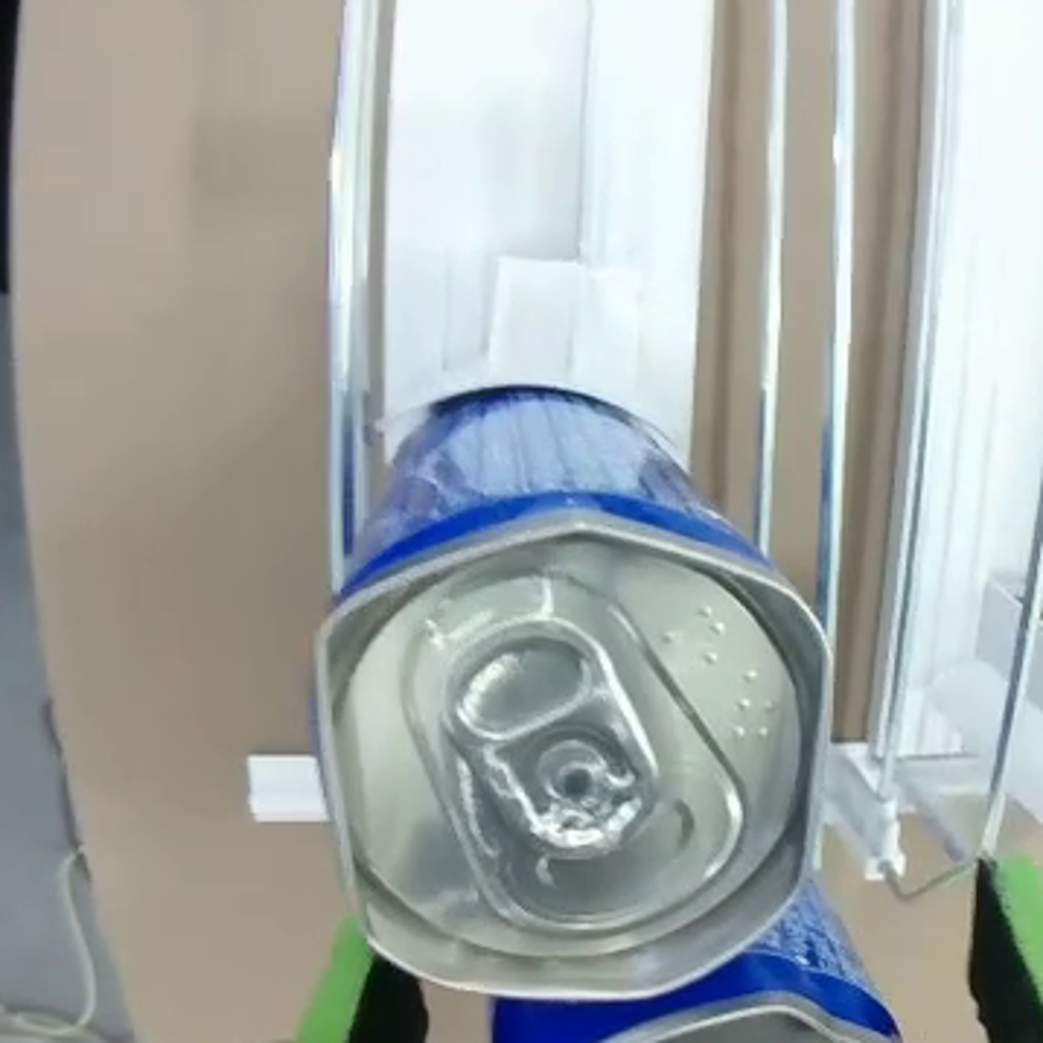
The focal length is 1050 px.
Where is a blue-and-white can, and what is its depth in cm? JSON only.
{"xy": [572, 683], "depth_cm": 9.4}
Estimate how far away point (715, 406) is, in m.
0.229
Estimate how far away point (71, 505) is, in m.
0.212
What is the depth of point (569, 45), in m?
0.195
